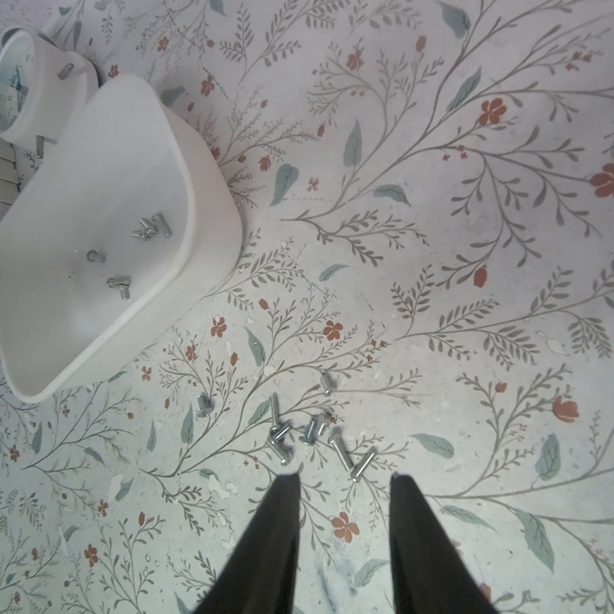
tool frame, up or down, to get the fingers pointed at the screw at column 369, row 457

down

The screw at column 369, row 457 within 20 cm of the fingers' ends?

yes

